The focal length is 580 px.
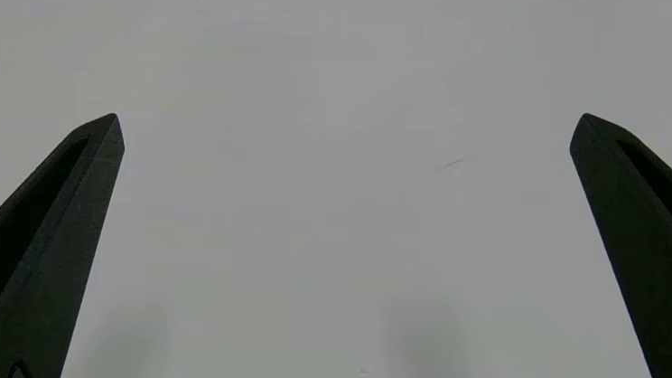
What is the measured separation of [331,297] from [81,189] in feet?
0.471

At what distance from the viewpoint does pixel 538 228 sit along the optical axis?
26.2 centimetres

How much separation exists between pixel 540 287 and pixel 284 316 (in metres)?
0.102

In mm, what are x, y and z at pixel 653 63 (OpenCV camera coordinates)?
(187, -74, 355)

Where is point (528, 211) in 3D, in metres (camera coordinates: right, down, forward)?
(0.086, 0.010, 0.269)

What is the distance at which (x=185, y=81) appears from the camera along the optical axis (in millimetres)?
332

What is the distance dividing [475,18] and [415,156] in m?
0.149

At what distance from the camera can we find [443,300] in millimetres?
234

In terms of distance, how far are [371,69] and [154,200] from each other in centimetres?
15.2

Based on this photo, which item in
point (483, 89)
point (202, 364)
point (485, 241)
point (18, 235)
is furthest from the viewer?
point (483, 89)

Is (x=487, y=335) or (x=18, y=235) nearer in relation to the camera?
(x=18, y=235)

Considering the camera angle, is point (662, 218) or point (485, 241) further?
point (485, 241)

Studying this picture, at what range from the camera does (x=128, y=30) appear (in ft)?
1.228

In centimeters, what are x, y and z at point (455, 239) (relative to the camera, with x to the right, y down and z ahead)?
(5.1, 2.1, 25.5)

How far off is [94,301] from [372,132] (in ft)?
0.514

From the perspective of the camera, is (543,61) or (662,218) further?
(543,61)

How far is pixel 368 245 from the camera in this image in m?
0.251

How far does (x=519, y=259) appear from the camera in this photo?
9.80 inches

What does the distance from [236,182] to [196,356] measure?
9.0cm

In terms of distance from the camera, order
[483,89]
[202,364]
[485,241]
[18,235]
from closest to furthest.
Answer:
[18,235]
[202,364]
[485,241]
[483,89]

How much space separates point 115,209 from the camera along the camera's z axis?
261mm

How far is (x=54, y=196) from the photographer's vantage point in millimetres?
102

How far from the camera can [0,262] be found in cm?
8.9
